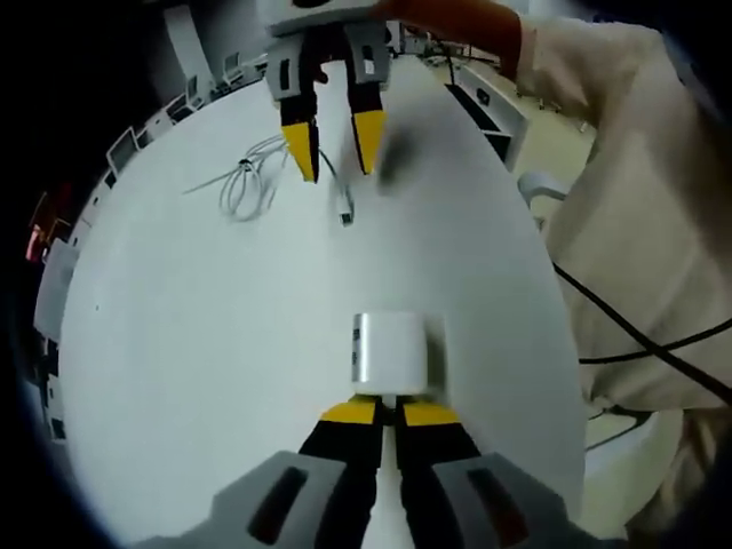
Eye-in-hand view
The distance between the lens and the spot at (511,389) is 121 mm.
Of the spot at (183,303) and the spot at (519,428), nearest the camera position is the spot at (519,428).
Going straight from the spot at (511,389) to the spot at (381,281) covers 109 mm.
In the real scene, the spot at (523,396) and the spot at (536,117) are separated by 2454 mm, point to point.
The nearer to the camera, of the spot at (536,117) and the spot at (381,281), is the spot at (381,281).
